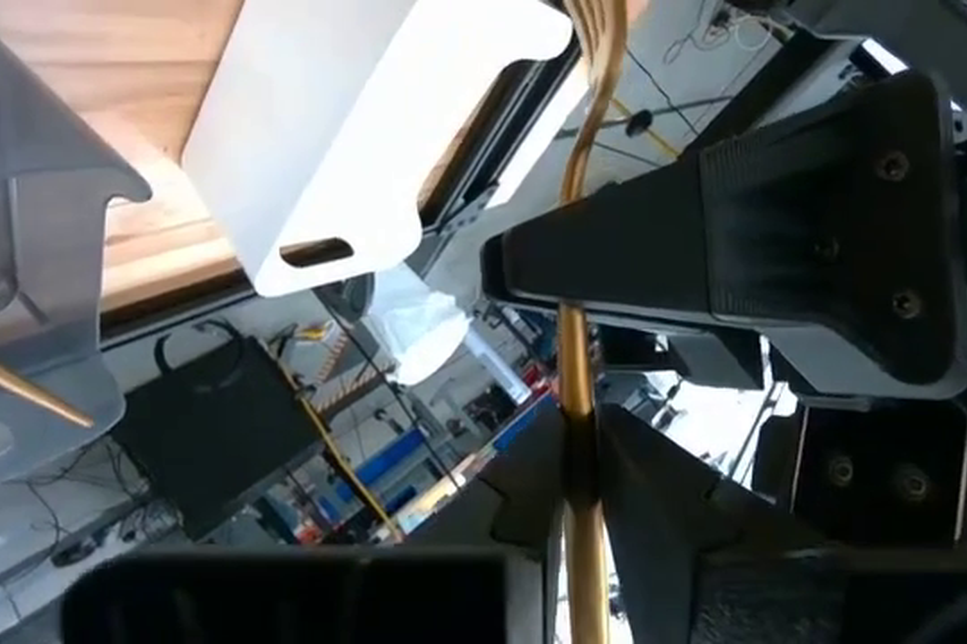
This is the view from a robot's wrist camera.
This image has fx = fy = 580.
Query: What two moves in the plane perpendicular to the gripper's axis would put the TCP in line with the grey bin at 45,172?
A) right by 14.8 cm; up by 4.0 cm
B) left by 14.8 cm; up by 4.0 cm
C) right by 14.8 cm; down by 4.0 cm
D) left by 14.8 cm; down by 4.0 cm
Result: B
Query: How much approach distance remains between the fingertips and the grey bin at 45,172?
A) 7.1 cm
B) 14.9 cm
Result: A
